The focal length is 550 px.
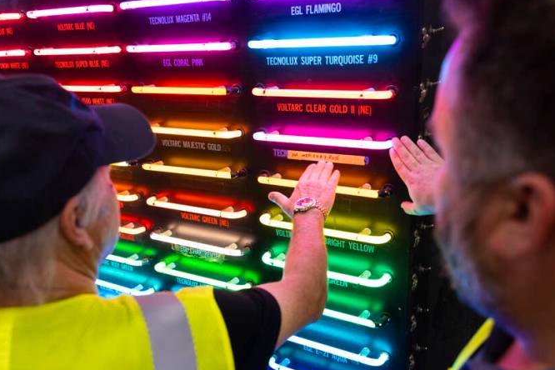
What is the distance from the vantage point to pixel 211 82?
8.00 feet

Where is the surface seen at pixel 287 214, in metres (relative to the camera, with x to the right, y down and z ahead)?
(0.04, 0.12, 2.15)

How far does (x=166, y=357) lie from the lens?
1185 millimetres

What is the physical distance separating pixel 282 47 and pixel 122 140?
3.22 feet

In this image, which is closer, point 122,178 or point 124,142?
point 124,142

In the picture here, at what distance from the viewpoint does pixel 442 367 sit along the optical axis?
8.22 ft

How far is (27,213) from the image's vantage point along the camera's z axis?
1069mm

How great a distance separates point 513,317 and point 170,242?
2.09 m

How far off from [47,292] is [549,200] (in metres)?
0.98

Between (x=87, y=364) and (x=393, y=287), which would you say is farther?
(x=393, y=287)

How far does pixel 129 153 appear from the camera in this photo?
139 centimetres

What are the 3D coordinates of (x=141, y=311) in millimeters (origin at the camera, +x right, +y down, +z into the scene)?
(-312, 289, 1226)

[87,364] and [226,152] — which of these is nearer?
[87,364]

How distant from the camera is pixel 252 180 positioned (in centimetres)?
245

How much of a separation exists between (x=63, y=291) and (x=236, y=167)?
135cm

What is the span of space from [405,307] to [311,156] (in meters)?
0.72

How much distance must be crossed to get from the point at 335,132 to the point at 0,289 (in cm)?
140

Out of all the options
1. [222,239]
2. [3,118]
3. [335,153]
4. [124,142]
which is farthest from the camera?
[222,239]

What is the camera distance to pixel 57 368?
110 centimetres

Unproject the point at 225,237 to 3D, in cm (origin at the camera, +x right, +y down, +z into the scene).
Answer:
(-25, 25, 261)

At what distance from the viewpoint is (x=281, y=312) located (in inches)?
57.9

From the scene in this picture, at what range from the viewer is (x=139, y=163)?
2.77 meters

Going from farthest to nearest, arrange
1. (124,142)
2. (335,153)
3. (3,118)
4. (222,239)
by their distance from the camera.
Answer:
(222,239) > (335,153) > (124,142) > (3,118)
